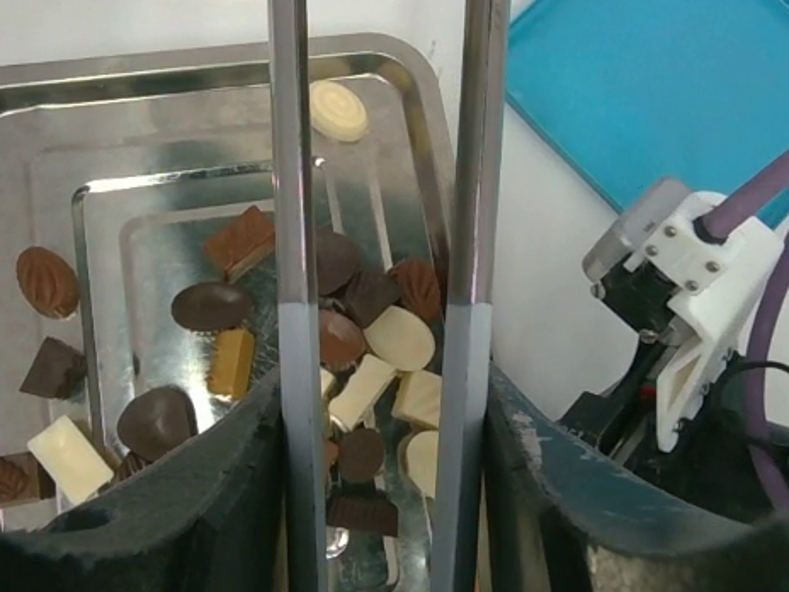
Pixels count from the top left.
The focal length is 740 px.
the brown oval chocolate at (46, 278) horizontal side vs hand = Left
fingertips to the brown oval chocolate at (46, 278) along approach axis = 13.9 centimetres
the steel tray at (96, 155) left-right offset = Left 15.0 centimetres
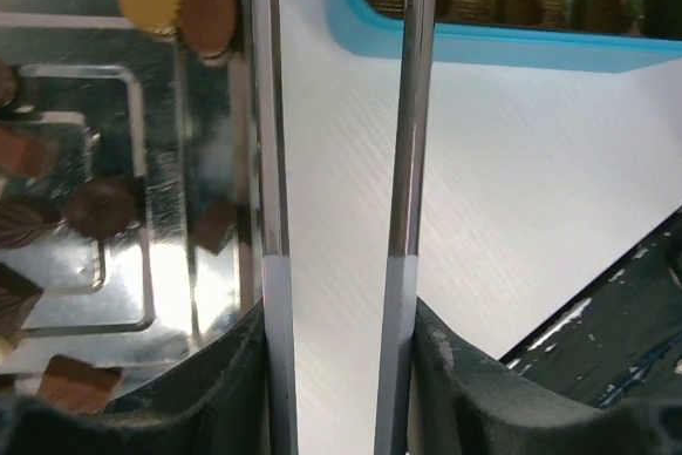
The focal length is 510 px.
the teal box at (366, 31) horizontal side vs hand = Right
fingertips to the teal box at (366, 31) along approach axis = 12.5 centimetres
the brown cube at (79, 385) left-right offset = Left 13.0 centimetres
